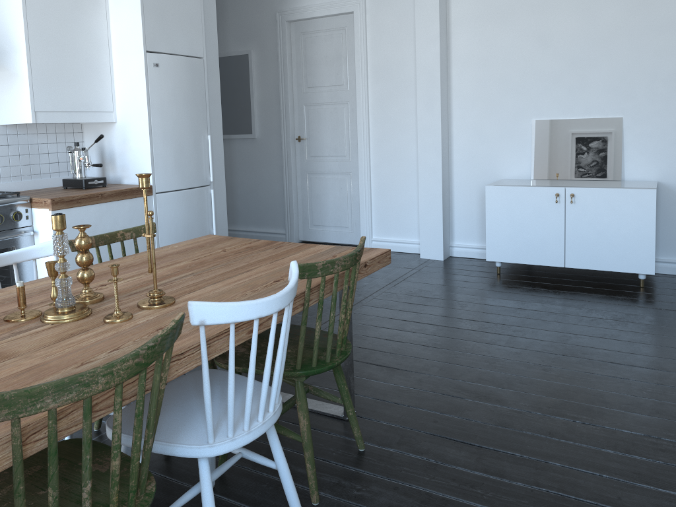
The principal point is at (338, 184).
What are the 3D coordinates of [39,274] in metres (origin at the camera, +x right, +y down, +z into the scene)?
(-1.82, 0.55, 3.55)

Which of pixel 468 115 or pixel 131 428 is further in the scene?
pixel 468 115

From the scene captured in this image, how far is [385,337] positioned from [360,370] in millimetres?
470

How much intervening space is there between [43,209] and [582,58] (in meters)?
4.12

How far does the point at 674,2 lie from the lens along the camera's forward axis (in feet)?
14.3

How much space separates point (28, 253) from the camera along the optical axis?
7.36ft

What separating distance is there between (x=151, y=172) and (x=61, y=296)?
2479 millimetres

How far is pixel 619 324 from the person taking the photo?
11.5ft

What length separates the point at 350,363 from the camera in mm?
2495

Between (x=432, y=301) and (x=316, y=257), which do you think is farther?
(x=432, y=301)

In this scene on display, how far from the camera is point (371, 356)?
10.3ft

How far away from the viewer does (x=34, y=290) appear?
6.59ft

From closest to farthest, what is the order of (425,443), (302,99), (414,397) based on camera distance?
(425,443), (414,397), (302,99)

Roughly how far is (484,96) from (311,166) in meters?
1.97

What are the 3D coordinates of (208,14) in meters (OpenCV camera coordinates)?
(-1.04, -1.36, 4.67)

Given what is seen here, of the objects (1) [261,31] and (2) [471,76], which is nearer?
(2) [471,76]

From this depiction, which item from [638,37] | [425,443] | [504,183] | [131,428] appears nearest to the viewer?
[131,428]

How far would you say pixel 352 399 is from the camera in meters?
2.52

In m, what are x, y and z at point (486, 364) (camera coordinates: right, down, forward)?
(0.77, 0.93, 3.00)

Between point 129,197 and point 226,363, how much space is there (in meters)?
2.23

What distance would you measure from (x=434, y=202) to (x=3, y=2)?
11.9ft

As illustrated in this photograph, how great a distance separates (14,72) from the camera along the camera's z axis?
145 inches

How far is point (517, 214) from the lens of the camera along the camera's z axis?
4549 mm
